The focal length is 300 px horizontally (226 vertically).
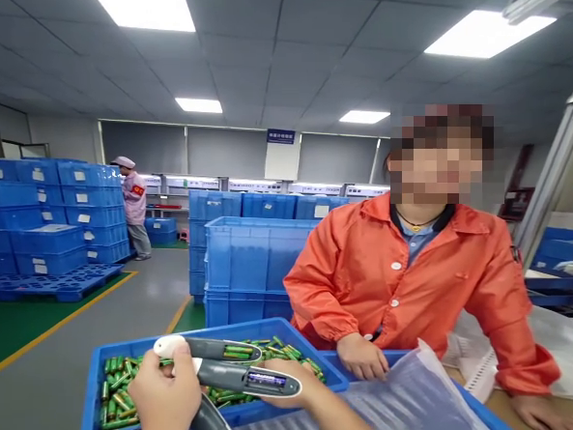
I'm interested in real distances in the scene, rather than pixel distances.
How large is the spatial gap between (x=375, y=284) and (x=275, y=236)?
39.0 centimetres

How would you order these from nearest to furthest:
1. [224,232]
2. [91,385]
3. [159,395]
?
[159,395] < [91,385] < [224,232]

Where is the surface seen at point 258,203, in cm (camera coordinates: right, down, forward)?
(-21.1, -10.1, 230.2)

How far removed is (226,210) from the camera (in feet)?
7.24

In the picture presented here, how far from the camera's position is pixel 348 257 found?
705 mm

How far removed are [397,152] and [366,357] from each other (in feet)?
1.88

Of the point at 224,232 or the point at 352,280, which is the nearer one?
the point at 352,280

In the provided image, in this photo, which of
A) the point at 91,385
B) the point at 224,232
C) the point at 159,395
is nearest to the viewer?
the point at 159,395

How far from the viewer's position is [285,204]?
231.6 centimetres

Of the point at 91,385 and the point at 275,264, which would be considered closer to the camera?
the point at 91,385

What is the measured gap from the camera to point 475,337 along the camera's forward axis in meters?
0.81

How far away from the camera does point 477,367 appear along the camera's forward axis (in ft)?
2.27

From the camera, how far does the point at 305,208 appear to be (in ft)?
7.41

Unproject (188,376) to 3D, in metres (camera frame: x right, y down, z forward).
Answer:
(-0.115, 0.249, 0.306)

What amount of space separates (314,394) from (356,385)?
362 millimetres

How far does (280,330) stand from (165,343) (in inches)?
13.36

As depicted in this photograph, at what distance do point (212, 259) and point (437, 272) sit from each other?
64.0cm

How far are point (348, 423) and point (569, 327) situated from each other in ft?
3.64

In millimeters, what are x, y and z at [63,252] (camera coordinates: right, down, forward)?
(-2257, 487, 2888)

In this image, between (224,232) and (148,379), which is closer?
(148,379)

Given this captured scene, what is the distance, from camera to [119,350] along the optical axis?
1.581 feet

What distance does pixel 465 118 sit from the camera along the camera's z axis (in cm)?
62.5

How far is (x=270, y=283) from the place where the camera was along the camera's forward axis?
97.6 cm
